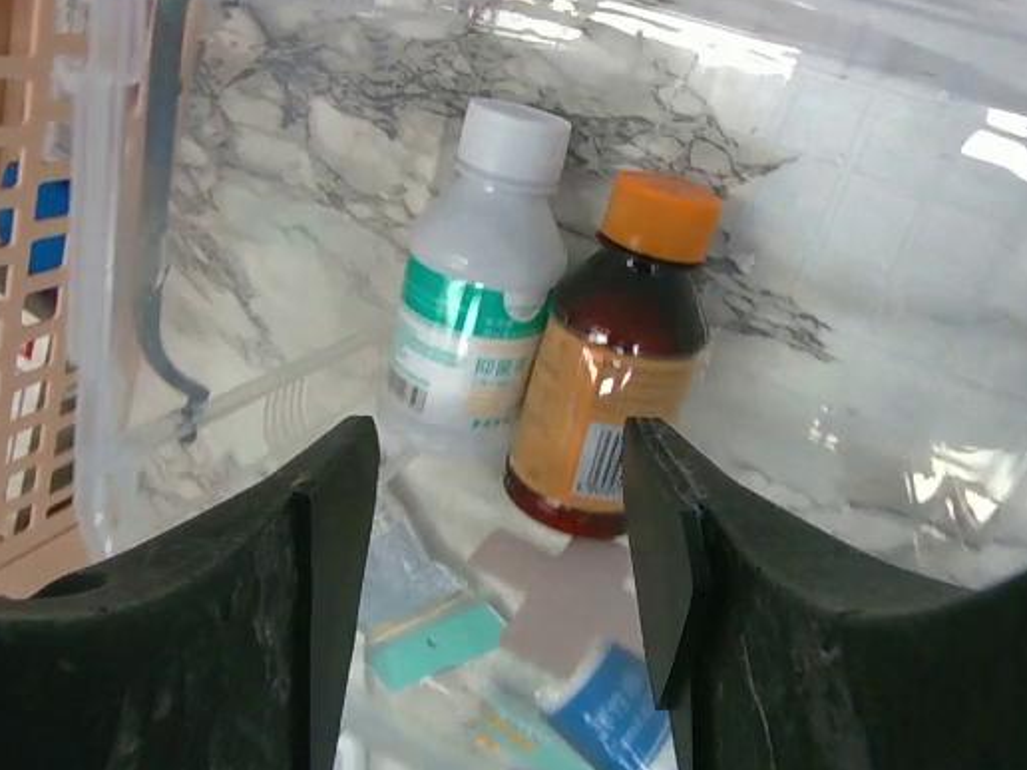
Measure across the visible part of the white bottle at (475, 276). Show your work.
True size ≈ 3.9 cm
Endpoints: (409, 257), (546, 297)
Size in the image = √((546 − 409)² + (297 − 257)²) = 143 px
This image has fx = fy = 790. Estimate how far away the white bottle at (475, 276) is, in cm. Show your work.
Depth = focal length × true size / size in the image = 790 × 3.9 / 143 = 21.5 cm
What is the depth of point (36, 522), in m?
0.323
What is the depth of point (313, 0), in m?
0.253
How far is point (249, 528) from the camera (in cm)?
8.9
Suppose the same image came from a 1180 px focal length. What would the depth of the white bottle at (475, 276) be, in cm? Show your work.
Depth = focal length × true size / size in the image = 1180 × 3.9 / 143 = 32.2 cm
